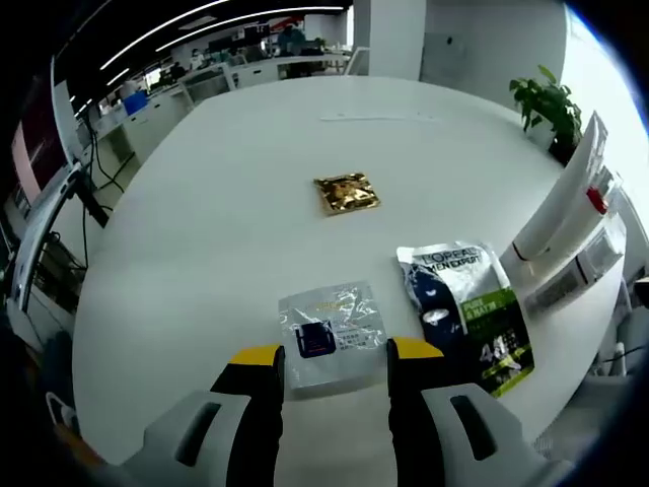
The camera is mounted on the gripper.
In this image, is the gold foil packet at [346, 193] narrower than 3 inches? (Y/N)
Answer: Y
